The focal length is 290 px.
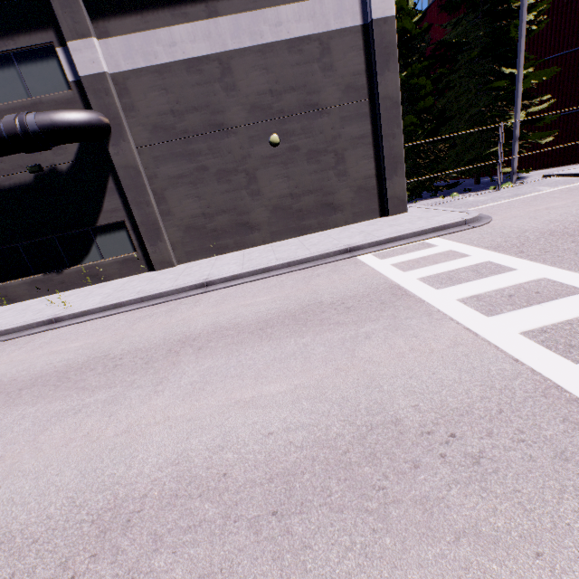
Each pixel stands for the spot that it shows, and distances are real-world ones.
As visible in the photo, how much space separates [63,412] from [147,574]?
141 inches

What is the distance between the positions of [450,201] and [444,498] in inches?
593

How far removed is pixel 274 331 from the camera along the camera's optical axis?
19.6 ft

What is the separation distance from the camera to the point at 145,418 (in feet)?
14.1

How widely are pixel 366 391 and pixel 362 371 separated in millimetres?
422

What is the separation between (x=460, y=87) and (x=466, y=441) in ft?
62.3

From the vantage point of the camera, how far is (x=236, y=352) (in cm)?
550

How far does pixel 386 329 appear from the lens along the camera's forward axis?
516 cm

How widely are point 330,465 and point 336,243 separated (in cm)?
863

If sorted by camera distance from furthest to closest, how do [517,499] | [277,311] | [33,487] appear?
[277,311] > [33,487] > [517,499]

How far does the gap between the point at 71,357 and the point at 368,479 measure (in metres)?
7.17

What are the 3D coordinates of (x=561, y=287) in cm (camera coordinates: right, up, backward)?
(494, 4, -527)

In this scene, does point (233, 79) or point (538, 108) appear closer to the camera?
point (233, 79)

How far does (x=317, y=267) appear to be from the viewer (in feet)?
31.0

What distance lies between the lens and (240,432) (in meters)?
3.65

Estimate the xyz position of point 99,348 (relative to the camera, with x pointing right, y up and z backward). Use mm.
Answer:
(-4578, -1431, -6992)

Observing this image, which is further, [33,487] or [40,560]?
[33,487]

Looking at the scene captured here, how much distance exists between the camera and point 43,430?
452 centimetres

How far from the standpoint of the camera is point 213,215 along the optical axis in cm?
1277

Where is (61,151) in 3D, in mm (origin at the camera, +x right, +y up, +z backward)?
(-8889, 5369, -11266)

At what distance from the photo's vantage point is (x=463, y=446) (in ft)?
9.50

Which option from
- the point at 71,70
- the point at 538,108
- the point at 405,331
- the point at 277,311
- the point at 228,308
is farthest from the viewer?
the point at 538,108
